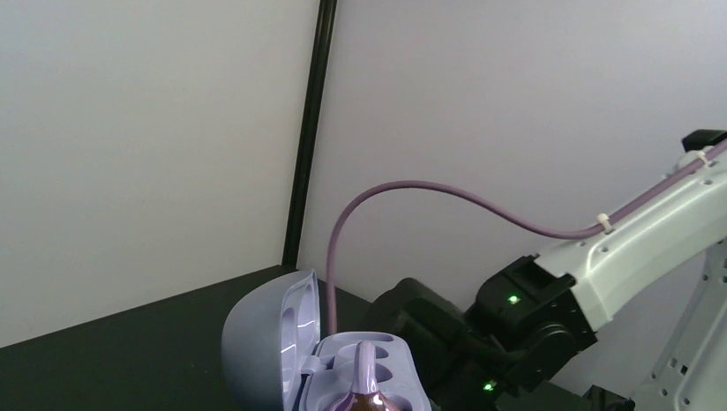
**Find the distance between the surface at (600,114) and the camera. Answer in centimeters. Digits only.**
63.2

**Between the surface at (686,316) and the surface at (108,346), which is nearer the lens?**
surface at (686,316)

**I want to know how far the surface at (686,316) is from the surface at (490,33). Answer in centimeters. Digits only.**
55.3

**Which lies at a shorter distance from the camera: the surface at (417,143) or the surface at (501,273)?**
surface at (501,273)

